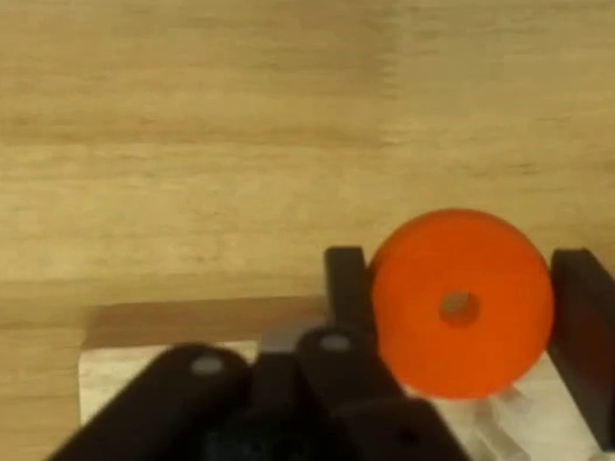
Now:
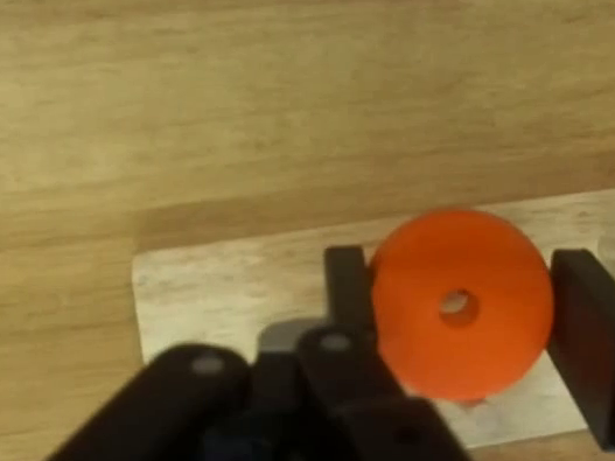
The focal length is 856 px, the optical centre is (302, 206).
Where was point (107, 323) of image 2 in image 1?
[57, 396]
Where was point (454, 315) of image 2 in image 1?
moved
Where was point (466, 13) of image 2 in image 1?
[387, 162]
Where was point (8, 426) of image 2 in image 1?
out of view
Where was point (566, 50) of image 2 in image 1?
[470, 201]
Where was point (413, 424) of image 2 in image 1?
on the gripper
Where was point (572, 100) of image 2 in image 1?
hidden
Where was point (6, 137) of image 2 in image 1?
out of view
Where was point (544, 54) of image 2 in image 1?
[450, 202]
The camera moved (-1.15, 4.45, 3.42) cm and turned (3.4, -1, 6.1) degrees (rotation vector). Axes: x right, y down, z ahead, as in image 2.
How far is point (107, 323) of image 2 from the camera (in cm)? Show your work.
Match in image 1: (57, 396)
Lens distortion: small
Without the rotation = (57, 396) rotated by (-3.4, 1, -6.1) degrees = (94, 474)
Parallax in y = 474 - 323 = 151 px
Pixels from centre = 474 - 206 = 268 px
Depth = (focal length · move down - pixels from centre · move ahead) / parallax = (856 · 4.45 - 268 · 3.42) / 151 = (3809.2 - 916.56) / 151 = 2892.64 / 151 = 19.2 cm
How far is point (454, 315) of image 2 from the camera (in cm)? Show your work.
Match in image 1: it moved, so can't triangulate
Depth ≈ 16.3 cm
